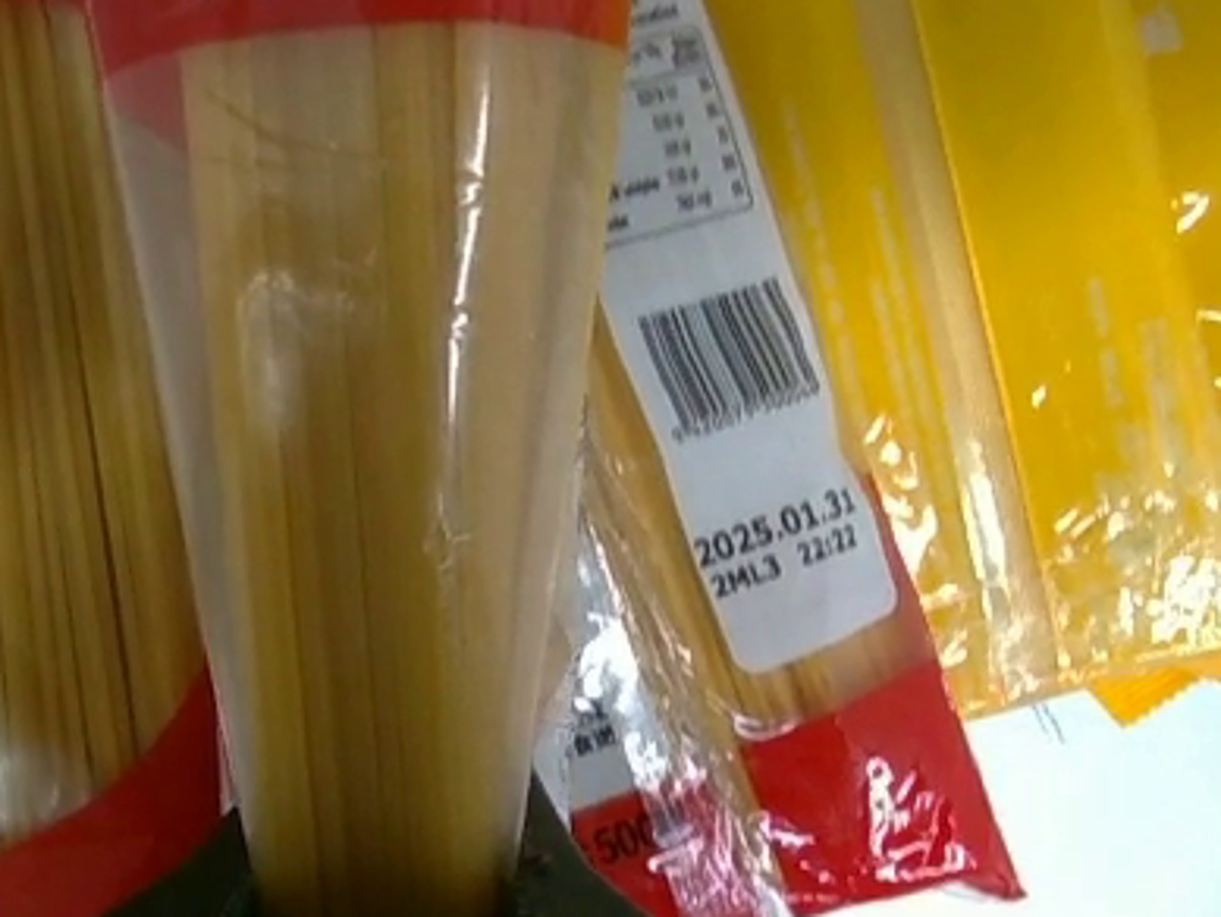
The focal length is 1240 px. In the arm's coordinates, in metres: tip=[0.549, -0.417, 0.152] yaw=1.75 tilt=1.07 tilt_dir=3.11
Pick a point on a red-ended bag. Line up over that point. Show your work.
Red-ended bag: pixel (359, 494)
Where the gripper would land: (405, 768)
Offset right in the image ≈ -0.021 m
Offset up in the image ≈ 0.018 m
Image right, in the arm's axes = (cos(yaw), sin(yaw)) = (cos(1.75), sin(1.75)) = (-0.178, 0.984)
Image up, in the arm's axes = (-sin(yaw), cos(yaw)) = (-0.984, -0.178)
Move = offset right × image right + offset up × image up = -0.021 × (-0.178, 0.984) + 0.018 × (-0.984, -0.178) = (-0.014, -0.024) m
Goal = tip + move = (0.549, -0.417) + (-0.014, -0.024) = (0.535, -0.441) m
Distance to move = √((-0.014)² + (-0.024)²) = 0.028 m
Lined up before moving (within 0.02 m)? 0.028 ≥ 0.02, so no
